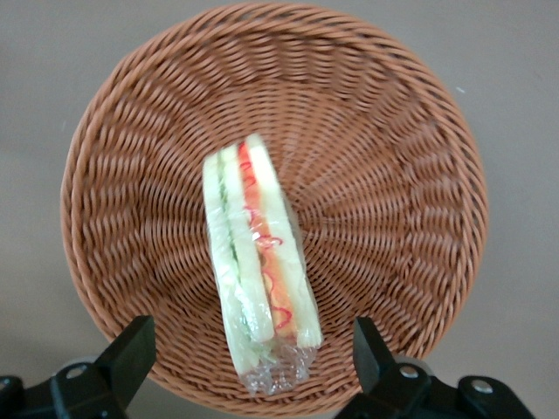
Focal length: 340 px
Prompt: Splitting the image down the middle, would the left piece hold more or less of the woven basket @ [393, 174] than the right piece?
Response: Less

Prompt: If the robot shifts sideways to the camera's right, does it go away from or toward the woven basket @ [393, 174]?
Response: Toward

